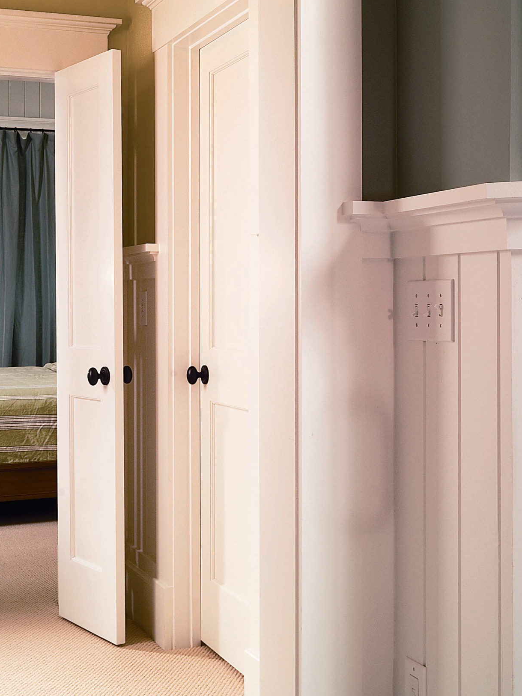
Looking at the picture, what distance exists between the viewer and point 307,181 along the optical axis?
2171 mm

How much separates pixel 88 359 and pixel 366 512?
1.79 m

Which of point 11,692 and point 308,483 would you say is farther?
point 11,692

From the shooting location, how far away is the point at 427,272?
2.15m

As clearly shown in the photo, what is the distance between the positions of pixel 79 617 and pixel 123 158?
1786 mm

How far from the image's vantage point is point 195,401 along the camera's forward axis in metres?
3.65

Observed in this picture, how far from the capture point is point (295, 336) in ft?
7.20

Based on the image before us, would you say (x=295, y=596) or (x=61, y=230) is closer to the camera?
(x=295, y=596)

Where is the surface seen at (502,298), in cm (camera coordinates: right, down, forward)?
(45, -10, 192)

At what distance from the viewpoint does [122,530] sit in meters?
3.62

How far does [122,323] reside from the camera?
373 centimetres

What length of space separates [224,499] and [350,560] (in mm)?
1249

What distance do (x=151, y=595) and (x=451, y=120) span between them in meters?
2.35

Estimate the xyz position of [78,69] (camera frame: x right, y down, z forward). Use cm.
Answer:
(-70, -107, 384)

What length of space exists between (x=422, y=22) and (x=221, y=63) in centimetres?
130

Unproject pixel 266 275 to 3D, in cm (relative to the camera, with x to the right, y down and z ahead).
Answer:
(1, -17, 229)

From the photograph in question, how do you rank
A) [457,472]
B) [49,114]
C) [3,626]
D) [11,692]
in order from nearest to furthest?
[457,472], [11,692], [3,626], [49,114]

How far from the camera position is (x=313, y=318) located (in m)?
2.18

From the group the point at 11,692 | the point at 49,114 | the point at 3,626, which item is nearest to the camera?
the point at 11,692

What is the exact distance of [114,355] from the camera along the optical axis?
3.63m

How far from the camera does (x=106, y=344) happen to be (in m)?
3.66

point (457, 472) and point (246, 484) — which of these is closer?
point (457, 472)

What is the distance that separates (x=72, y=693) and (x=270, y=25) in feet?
7.09
